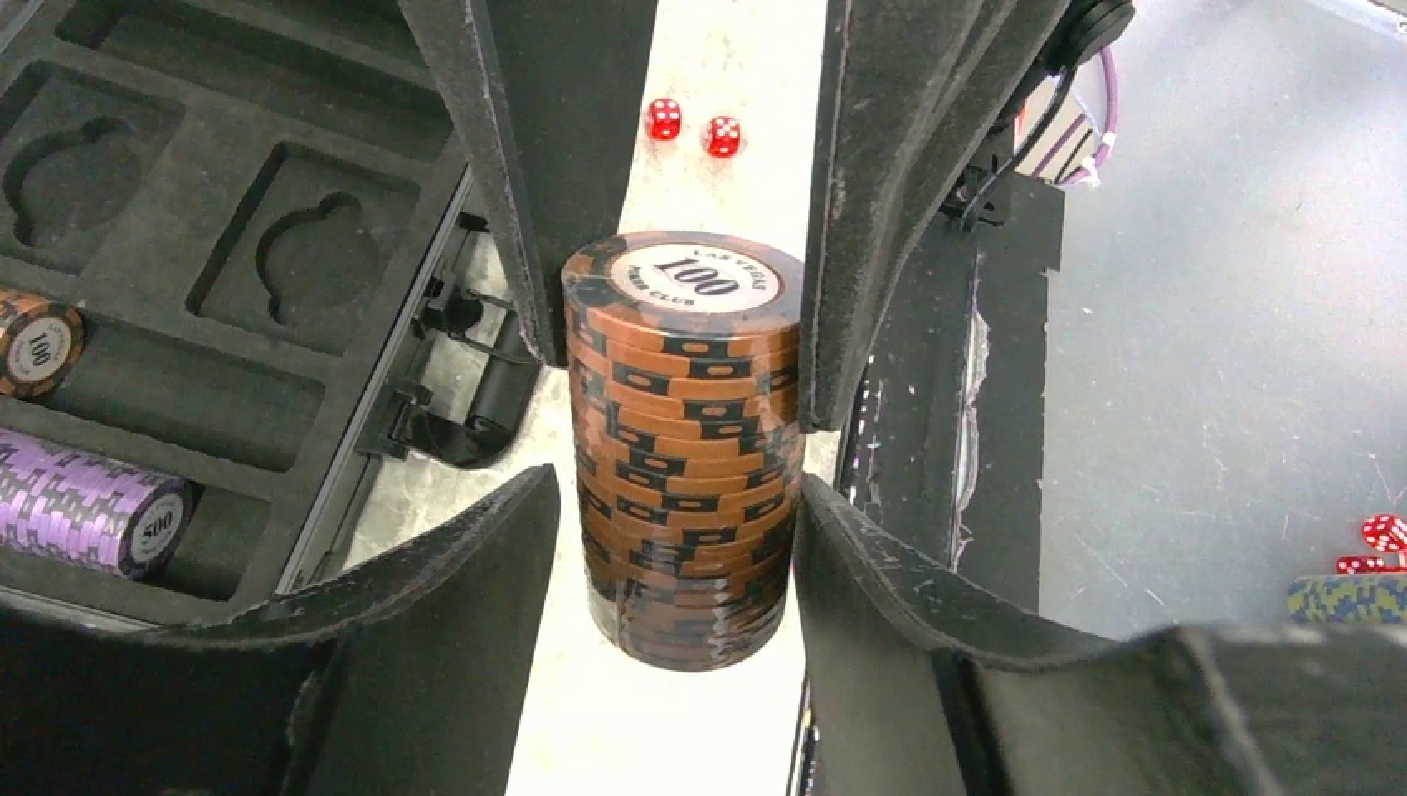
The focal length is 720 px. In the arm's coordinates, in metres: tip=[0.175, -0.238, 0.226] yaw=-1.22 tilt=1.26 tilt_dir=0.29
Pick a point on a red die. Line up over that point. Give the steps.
Red die: at (661, 116)
Where the gripper would land: (672, 486)
Gap right in the image: about 0.018 m
Gap up in the image: about 0.270 m
Image right, in the arm's axes = (cos(yaw), sin(yaw)) = (cos(-1.22), sin(-1.22)) = (0.344, -0.939)
Image up, in the arm's axes = (-sin(yaw), cos(yaw)) = (0.939, 0.344)
Move = gap right * image right + gap up * image up = 0.018 * (0.344, -0.939) + 0.270 * (0.939, 0.344) = (0.260, 0.076) m
Target = tip + move = (0.175, -0.238) + (0.260, 0.076) = (0.435, -0.162) m
Length of the move = sqrt(0.260^2 + 0.076^2) = 0.271 m
Lined up to begin with (within 0.02 m)? 0.271 >= 0.02, so no
